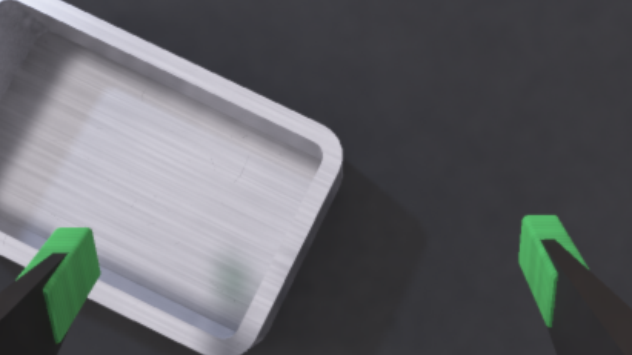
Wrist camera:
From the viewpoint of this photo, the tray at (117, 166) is 10.8 inches away.
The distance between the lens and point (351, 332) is 10.4 inches.
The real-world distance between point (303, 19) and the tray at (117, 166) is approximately 3.7 inches.
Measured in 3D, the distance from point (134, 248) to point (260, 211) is 1.9 inches.
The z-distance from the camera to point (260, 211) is 10.6 inches.
